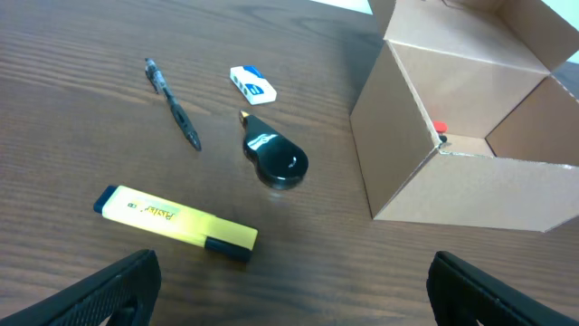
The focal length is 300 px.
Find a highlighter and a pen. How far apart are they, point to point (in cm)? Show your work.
Highlighter: pixel (131, 207), depth ≈ 20.6 cm
Pen: pixel (151, 71), depth ≈ 30.9 cm
Difference across the image ≈ 13.4 cm
Depth difference = 30.9 − 20.6 = 10.3 cm
Straight-line distance = √(difference across the image² + depth difference²) = √(13.4² + 10.3²) = 16.9 cm
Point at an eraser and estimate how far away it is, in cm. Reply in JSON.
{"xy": [256, 89], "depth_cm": 31.5}
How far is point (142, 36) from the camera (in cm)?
35.7
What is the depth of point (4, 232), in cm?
19.2
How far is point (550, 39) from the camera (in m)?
0.31
